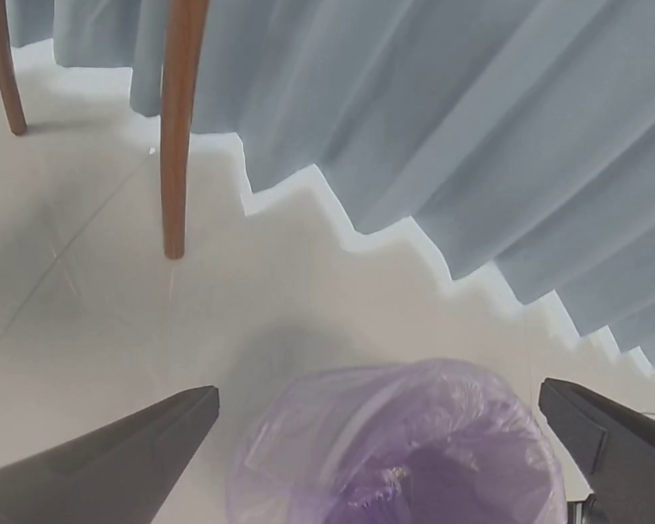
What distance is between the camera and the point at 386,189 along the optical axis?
495 millimetres

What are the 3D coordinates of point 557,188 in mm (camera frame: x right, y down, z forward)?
(314, -95, 403)

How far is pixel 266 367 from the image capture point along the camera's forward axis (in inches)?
17.42

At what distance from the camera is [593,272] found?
59.3 centimetres

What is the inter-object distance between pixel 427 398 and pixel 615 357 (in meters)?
0.88

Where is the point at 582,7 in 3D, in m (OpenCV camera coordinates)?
(0.276, -0.275, 0.253)

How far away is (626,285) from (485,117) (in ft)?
1.60

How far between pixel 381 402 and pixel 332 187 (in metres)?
0.40

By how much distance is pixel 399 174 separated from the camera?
46.6 cm

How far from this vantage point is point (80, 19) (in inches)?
15.82

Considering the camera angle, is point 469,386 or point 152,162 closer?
point 469,386

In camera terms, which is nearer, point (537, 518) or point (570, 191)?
point (537, 518)

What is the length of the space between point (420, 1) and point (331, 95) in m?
0.17

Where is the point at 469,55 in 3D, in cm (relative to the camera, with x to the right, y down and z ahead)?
(15.4, -22.7, 32.0)

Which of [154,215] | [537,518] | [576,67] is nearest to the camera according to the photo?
[537,518]

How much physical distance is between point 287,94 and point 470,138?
243 millimetres

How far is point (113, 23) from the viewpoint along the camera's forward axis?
414mm

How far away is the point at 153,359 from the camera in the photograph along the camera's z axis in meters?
0.39

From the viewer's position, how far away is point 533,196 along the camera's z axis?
0.44 m

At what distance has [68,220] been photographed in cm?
41.7

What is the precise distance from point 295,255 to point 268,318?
116 mm

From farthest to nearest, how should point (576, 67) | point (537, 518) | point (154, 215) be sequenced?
point (154, 215), point (576, 67), point (537, 518)
